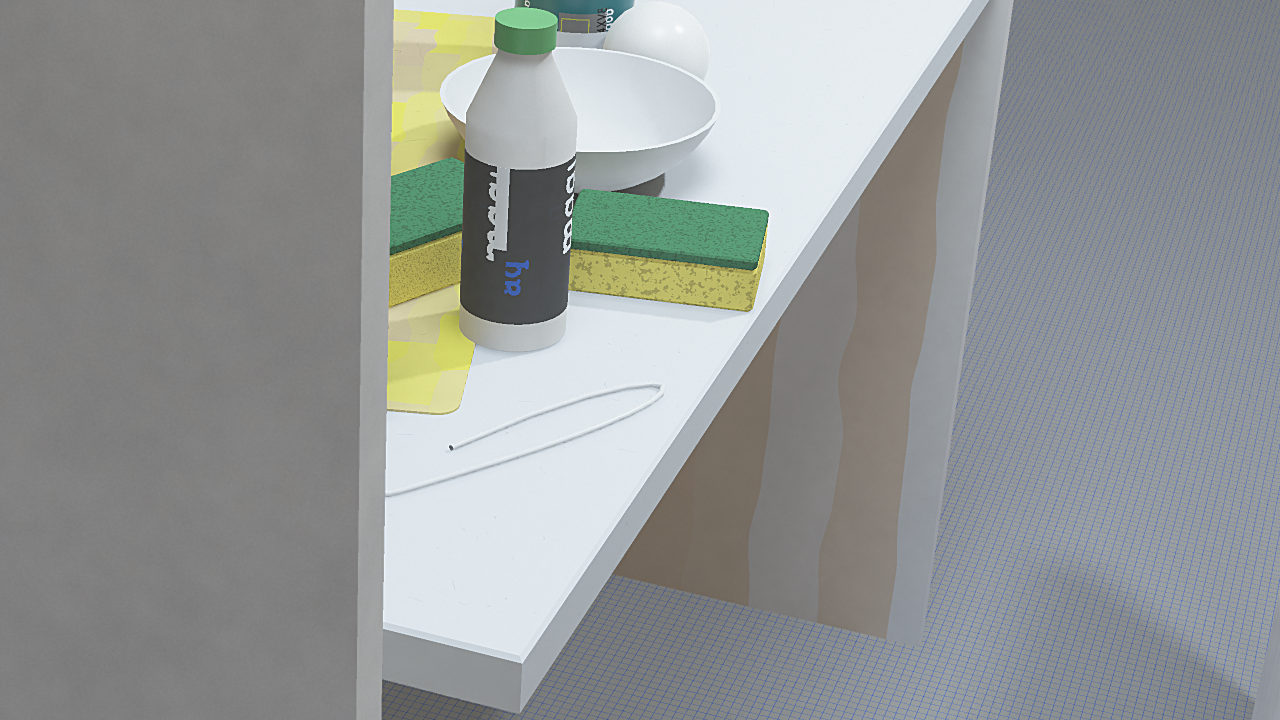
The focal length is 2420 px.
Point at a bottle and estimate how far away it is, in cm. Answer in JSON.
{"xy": [518, 191], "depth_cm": 116.8}
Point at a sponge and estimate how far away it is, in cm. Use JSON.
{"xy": [667, 249], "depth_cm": 125.7}
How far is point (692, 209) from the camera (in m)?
1.304
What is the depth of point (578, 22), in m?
1.501
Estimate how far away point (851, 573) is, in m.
2.122
